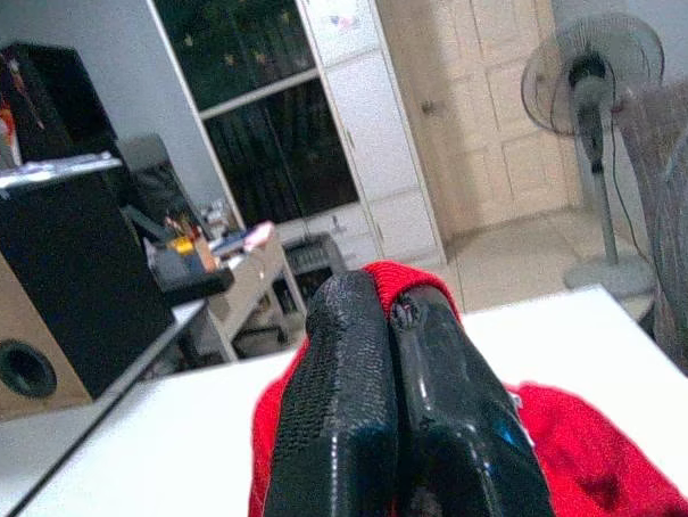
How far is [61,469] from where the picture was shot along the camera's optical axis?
59.6 cm

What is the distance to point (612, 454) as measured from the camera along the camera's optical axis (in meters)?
0.271

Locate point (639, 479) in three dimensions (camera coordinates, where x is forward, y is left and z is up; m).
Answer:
(0.256, -0.163, -0.122)

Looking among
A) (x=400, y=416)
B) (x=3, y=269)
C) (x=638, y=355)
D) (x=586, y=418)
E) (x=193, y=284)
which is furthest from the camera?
(x=193, y=284)

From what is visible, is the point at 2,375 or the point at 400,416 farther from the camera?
the point at 2,375

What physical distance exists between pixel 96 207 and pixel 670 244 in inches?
36.56

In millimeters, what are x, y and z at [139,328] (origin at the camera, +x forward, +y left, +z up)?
(847, 377, -130)

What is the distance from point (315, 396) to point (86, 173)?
2.953 ft

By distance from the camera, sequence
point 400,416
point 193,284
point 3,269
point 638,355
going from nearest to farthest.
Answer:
point 400,416 → point 638,355 → point 3,269 → point 193,284

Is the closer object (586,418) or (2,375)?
(586,418)

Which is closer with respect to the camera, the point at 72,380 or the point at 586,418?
the point at 586,418

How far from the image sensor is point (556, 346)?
507 mm

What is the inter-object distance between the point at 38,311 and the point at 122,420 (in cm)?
20.4

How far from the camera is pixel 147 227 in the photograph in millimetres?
1089

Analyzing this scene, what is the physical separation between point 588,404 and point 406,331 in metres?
0.292

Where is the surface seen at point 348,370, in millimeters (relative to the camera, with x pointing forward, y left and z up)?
(62, -1, -15)

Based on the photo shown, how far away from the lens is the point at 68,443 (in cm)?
65.0

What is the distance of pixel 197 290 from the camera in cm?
102.0

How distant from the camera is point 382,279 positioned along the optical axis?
84mm

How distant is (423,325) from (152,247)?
3.654 feet

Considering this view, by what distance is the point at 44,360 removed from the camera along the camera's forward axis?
0.712 m

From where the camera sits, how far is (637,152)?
70.9 cm

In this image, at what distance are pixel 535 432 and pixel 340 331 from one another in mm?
279
